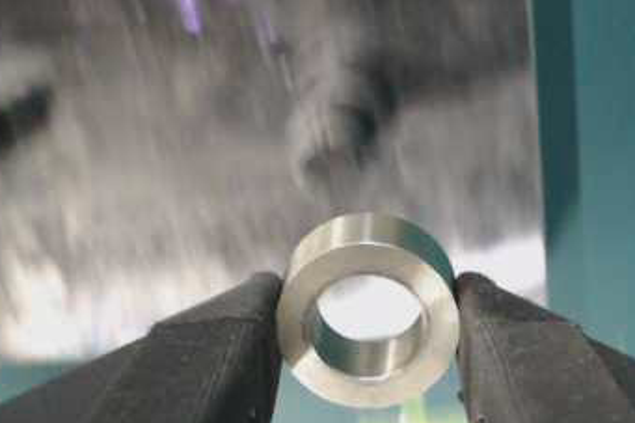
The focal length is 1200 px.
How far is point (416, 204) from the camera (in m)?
0.236
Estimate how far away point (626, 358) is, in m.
0.115
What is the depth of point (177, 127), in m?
0.232
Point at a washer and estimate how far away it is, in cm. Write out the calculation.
Pixel: (386, 371)
Endpoints: (367, 213), (367, 407)
Size in pixels = 407 - 213 = 194 px
True size ≈ 2.6 cm
Distance from the camera = focal length * true size / size in pixels = 1200 * 2.6 / 194 = 16.1 cm
